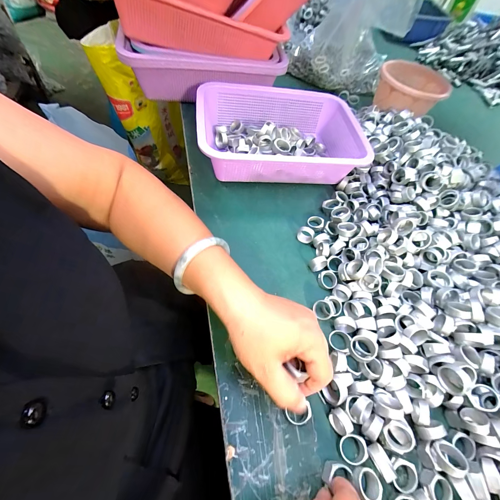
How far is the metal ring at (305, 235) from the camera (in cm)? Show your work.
Endpoints: (297, 231), (313, 239)
Real size ≈ 2.5 cm
Size in pixels = √((313 − 297)² + (239 − 231)²) = 18 px
Focal length ≈ 250 px
Depth = focal length × real size ÷ size in pixels = 250 × 2.5 ÷ 18 = 34.7 cm
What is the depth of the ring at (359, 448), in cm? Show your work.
Endpoints: (353, 433), (353, 466)
Real size ≈ 3.0 cm
Size in pixels = 466 − 433 = 33 px
Depth = focal length × real size ÷ size in pixels = 250 × 3.0 ÷ 33 = 22.7 cm
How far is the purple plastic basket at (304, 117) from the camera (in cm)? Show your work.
Endpoints: (196, 136), (368, 140)
Real size ≈ 28.8 cm
Size in pixels = √((368 − 196)² + (140 − 136)²) = 172 px
Depth = focal length × real size ÷ size in pixels = 250 × 28.8 ÷ 172 = 41.9 cm
